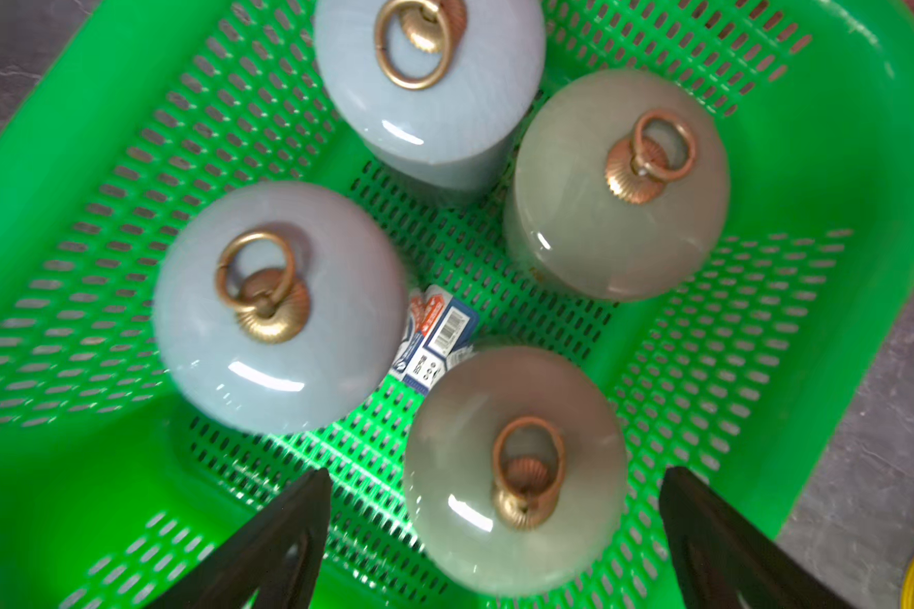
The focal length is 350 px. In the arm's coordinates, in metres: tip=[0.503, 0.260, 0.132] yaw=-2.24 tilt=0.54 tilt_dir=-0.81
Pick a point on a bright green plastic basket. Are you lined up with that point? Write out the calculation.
Bright green plastic basket: pixel (181, 106)
Where the gripper would land: (488, 471)
Error right in the image ≈ -0.109 m
Error up in the image ≈ 0.113 m
Image right, in the arm's axes = (cos(yaw), sin(yaw)) = (cos(-2.24), sin(-2.24)) = (-0.620, -0.784)
Image up, in the arm's axes = (-sin(yaw), cos(yaw)) = (0.784, -0.620)
Move = error right × image right + error up × image up = -0.109 × (-0.620, -0.784) + 0.113 × (0.784, -0.620) = (0.156, 0.015) m
New position = tip + move = (0.503, 0.260) + (0.156, 0.015) = (0.659, 0.275) m
Length of the move = √(0.156² + 0.015²) = 0.157 m
Lined up (within 0.02 m)? 0.157 ≥ 0.02, so no
